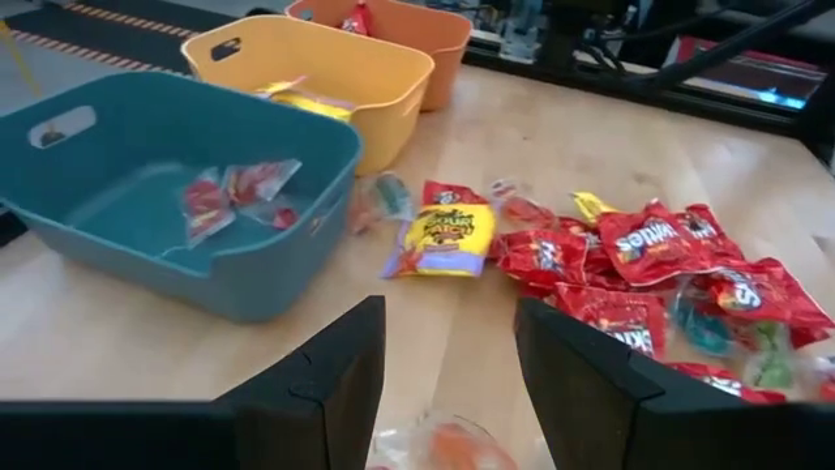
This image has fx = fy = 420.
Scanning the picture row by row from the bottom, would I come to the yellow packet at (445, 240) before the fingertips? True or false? False.
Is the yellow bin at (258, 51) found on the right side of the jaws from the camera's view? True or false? False.
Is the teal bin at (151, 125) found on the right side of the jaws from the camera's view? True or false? False.
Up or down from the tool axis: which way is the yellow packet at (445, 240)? Down.
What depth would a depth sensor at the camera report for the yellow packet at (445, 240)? 12.1 inches.
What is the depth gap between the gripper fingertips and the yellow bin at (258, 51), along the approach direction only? 14.8 inches.
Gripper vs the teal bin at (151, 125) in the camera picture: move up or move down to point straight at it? Up.
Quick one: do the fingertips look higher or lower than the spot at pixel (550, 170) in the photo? Lower.
